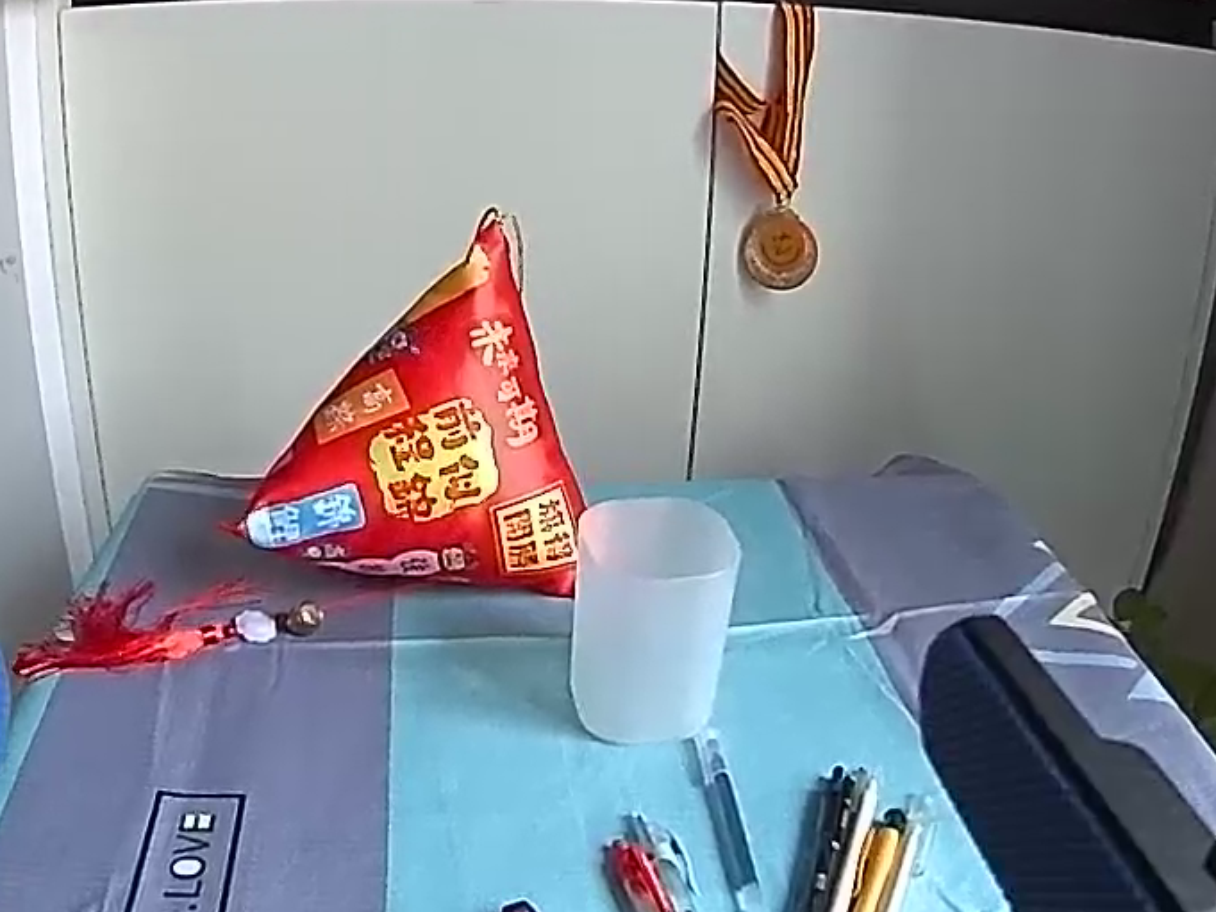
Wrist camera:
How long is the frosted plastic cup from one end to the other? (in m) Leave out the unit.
0.11
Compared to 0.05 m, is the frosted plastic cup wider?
Yes
